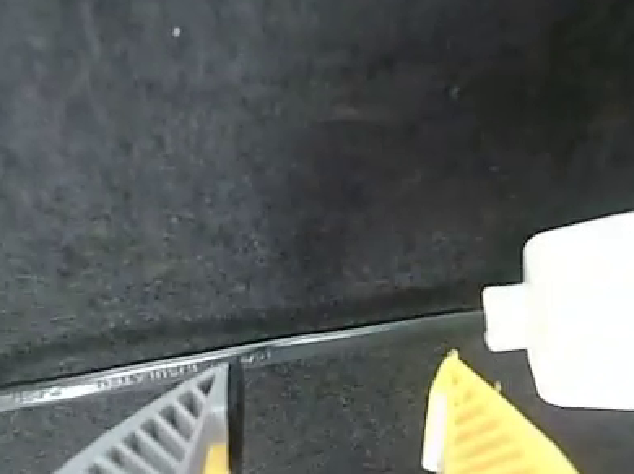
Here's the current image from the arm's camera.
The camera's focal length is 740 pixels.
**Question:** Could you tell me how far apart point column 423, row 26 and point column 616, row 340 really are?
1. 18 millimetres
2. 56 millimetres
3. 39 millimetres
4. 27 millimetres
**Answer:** 2

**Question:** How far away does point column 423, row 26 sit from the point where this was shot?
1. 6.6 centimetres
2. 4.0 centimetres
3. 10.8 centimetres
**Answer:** 3

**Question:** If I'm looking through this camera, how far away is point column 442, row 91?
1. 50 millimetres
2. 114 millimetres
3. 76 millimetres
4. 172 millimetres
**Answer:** 2

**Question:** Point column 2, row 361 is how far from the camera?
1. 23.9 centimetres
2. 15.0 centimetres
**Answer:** 2

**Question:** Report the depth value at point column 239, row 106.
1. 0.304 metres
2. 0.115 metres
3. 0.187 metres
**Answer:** 2

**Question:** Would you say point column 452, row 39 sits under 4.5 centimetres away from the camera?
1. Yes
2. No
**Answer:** 2

